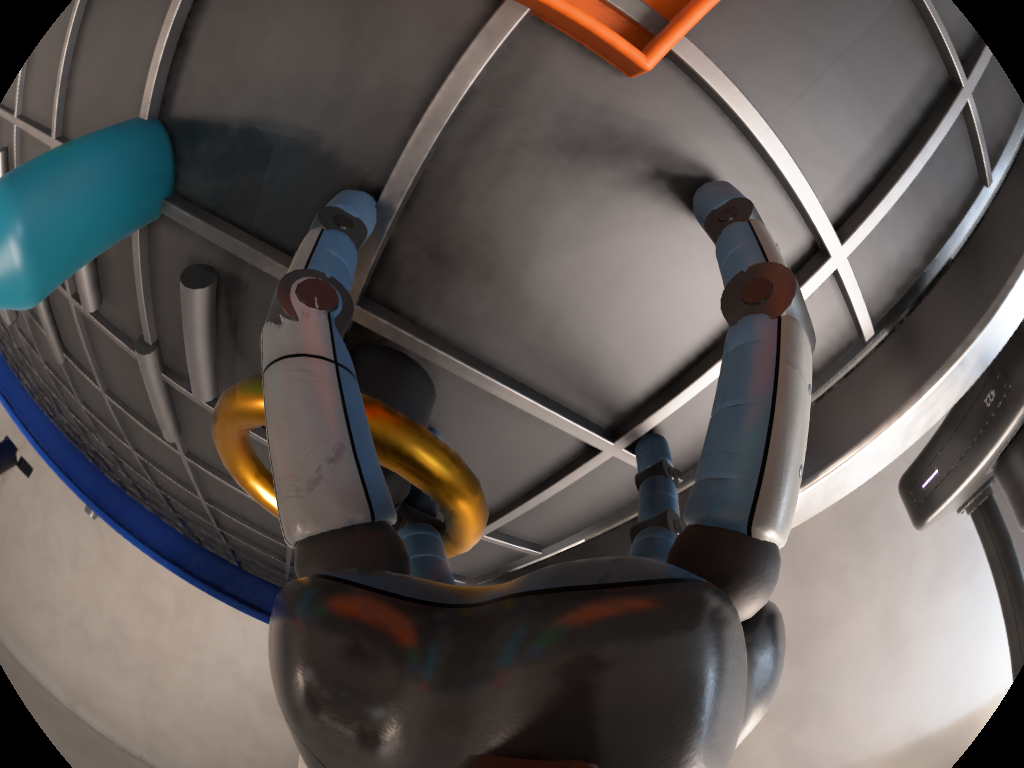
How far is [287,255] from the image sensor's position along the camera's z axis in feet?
0.380

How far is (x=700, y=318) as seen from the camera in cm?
12.6

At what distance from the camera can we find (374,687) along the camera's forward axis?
2.6 cm

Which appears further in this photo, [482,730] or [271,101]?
[271,101]

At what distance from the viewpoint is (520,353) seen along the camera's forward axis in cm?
14.5

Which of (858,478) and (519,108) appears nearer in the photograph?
(519,108)

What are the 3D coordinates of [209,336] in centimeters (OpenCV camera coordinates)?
(-15.6, -2.5, 13.4)

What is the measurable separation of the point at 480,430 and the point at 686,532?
14.1 cm

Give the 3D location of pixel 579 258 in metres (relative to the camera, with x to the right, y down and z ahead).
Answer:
(0.023, -0.044, 0.116)

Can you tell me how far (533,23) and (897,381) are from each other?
21.7 cm

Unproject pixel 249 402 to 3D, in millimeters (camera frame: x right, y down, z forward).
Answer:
(-74, 5, 80)

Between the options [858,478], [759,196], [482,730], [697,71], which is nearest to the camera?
[482,730]

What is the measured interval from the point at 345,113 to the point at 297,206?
4.1 centimetres

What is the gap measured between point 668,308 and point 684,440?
0.283 feet

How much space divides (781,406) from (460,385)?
0.439 ft

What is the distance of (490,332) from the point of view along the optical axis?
139mm

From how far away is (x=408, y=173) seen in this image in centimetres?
9.0

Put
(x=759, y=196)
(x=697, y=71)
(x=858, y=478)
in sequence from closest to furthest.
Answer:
(x=697, y=71) → (x=759, y=196) → (x=858, y=478)

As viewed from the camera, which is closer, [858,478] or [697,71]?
[697,71]

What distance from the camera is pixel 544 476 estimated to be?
8.06 inches

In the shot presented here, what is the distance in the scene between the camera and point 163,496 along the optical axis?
0.387 meters

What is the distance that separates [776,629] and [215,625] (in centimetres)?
444.4

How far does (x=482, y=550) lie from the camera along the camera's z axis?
0.295 meters
